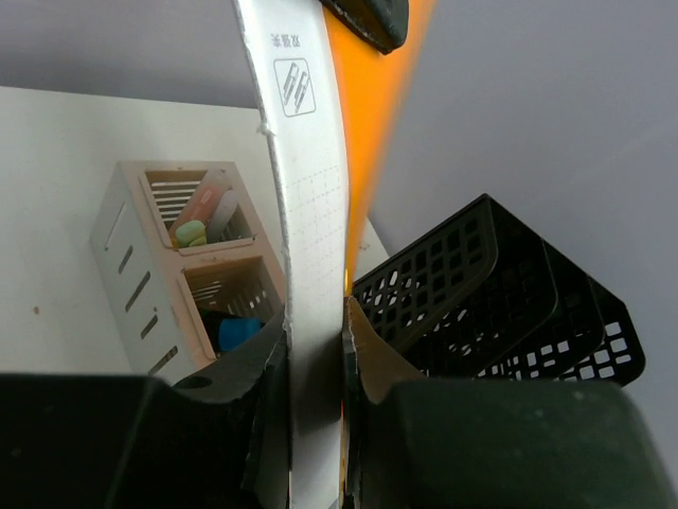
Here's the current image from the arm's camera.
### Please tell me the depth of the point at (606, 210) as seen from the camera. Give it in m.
0.491

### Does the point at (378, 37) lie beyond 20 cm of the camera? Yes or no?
No.

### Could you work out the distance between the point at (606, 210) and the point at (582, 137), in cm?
9.2

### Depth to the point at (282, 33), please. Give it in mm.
82

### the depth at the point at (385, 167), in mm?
684

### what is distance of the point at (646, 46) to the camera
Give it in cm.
43.7

